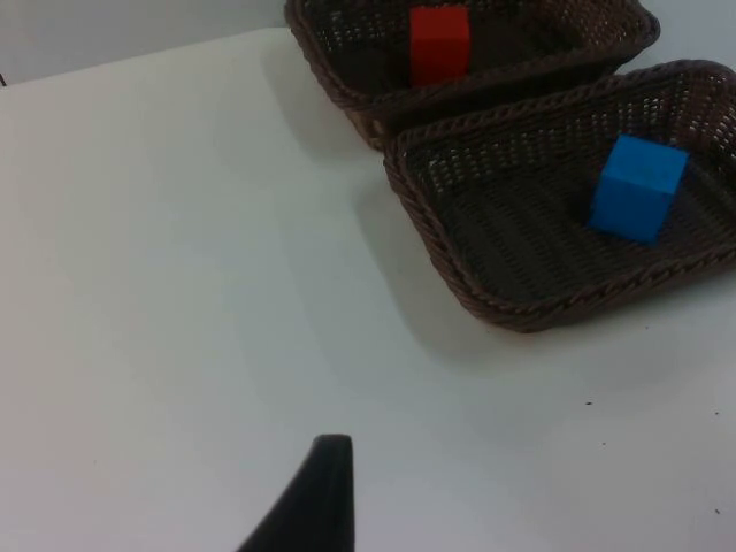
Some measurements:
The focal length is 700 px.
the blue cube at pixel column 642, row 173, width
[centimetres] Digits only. 4.8
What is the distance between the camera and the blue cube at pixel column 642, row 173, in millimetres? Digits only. 487
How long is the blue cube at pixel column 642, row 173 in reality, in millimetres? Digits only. 68
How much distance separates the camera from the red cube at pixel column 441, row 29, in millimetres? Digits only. 600
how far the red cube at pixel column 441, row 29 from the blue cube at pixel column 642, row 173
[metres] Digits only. 0.220
